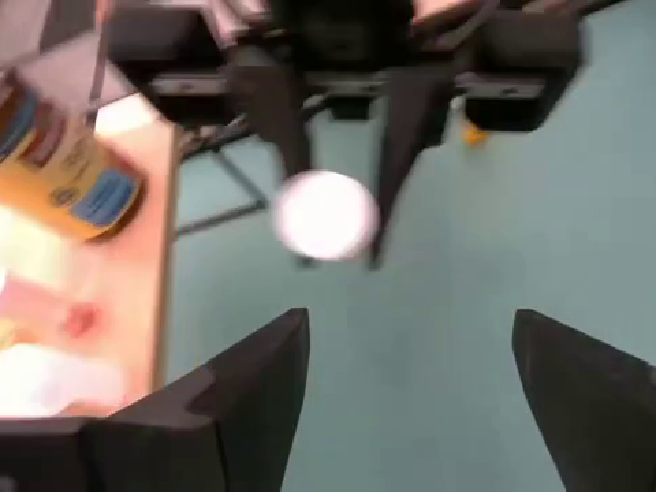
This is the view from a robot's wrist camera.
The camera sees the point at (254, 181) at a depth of 50.6 cm.
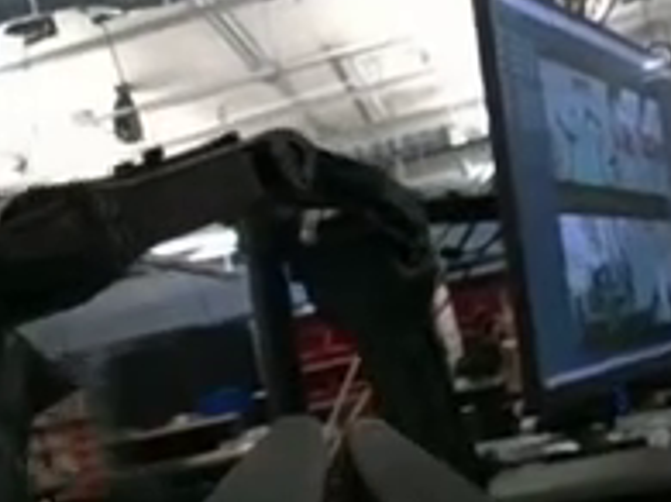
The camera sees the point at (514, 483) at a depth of 116.7 cm.
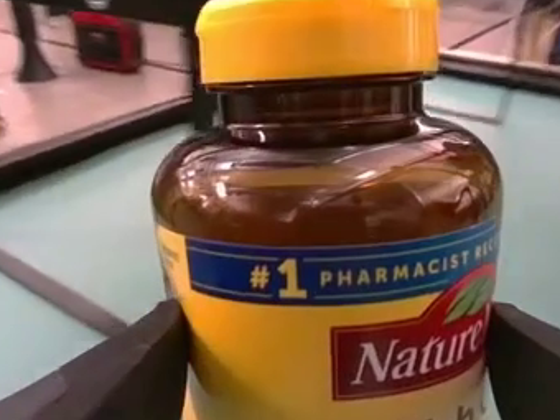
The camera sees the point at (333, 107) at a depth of 8.4 cm.
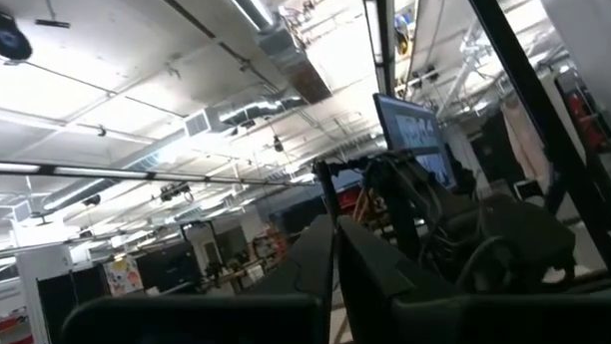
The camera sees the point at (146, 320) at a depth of 3.5 cm.
